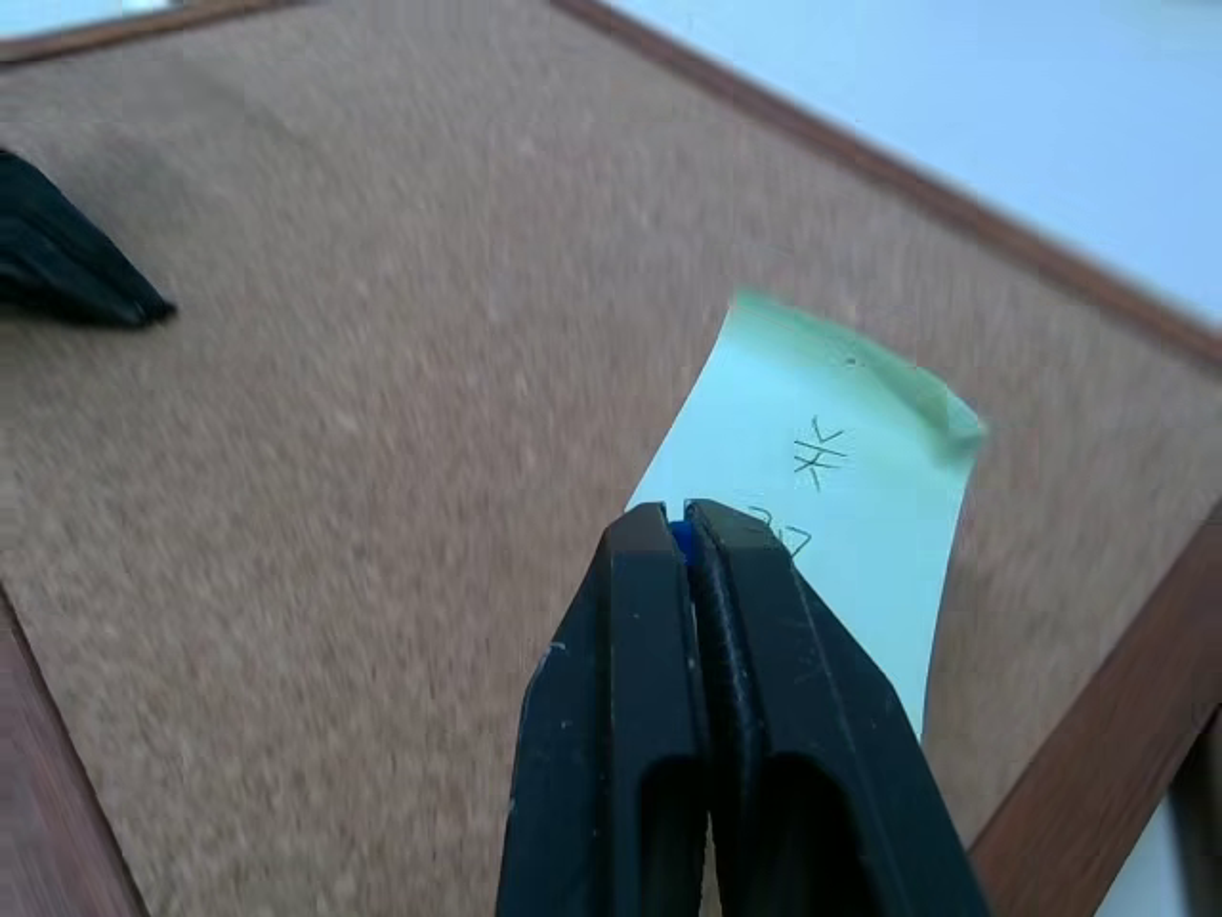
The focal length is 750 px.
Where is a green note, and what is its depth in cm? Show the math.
Position in the image: (821, 497)
Edge pixels: (672, 424), (946, 565)
Apparent size = sqrt((946 - 672)^2 + (565 - 424)^2) = 308 px
True size: about 5.8 cm
Distance from the camera = focal length * true size / apparent size = 750 * 5.8 / 308 = 14.1 cm
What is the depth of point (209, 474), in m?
0.158
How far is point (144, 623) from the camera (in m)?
0.137
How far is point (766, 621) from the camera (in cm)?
6.9
